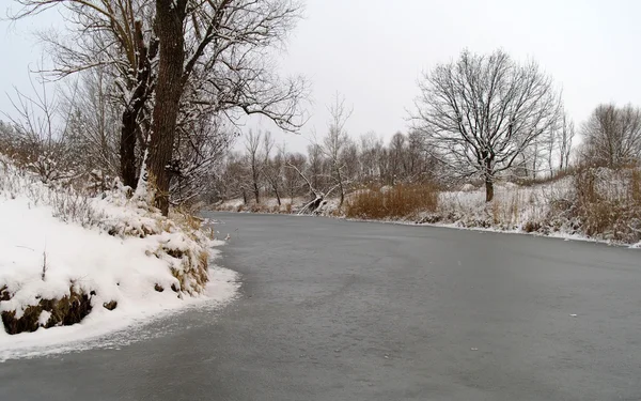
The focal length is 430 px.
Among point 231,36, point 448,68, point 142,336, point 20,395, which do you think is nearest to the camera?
point 20,395

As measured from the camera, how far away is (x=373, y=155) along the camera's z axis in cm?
7288

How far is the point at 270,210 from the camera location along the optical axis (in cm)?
4638

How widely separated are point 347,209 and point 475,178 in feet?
31.3

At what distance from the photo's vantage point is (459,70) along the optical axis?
2672cm

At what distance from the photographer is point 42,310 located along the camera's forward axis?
4.34m

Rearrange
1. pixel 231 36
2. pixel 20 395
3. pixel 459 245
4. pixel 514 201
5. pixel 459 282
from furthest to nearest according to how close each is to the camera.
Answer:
pixel 514 201 → pixel 459 245 → pixel 231 36 → pixel 459 282 → pixel 20 395

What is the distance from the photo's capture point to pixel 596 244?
13.9 metres

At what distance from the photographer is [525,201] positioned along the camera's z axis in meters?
20.0

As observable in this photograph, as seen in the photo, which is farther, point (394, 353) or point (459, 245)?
point (459, 245)

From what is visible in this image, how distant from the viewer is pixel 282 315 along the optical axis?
17.6 ft

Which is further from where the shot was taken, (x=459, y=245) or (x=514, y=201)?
(x=514, y=201)

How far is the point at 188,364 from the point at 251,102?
831 cm

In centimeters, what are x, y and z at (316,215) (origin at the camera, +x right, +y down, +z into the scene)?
(-32, 130, 3706)

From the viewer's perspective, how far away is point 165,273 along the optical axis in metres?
5.75

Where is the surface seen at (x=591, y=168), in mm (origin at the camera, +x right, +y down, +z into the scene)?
(10034, -1187, 15852)

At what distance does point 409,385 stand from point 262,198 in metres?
59.6

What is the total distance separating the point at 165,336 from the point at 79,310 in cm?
101

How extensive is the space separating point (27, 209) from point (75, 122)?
26.4 ft

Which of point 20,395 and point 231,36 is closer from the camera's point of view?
point 20,395

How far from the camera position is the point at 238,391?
317 cm

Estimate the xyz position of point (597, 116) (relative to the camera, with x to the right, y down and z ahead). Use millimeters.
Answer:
(31973, -9734, 49344)

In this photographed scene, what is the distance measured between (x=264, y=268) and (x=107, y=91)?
8.38 meters
